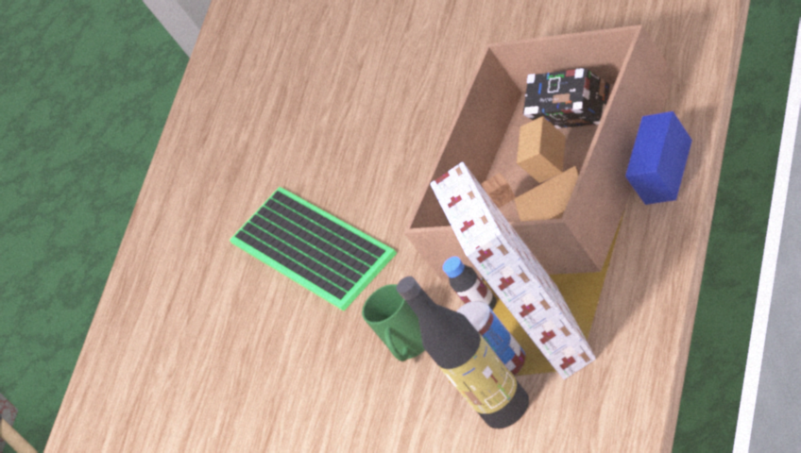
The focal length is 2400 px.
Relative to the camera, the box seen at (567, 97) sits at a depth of 382 centimeters.
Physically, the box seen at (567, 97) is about 13 centimeters in length.
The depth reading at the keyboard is 401 centimeters.
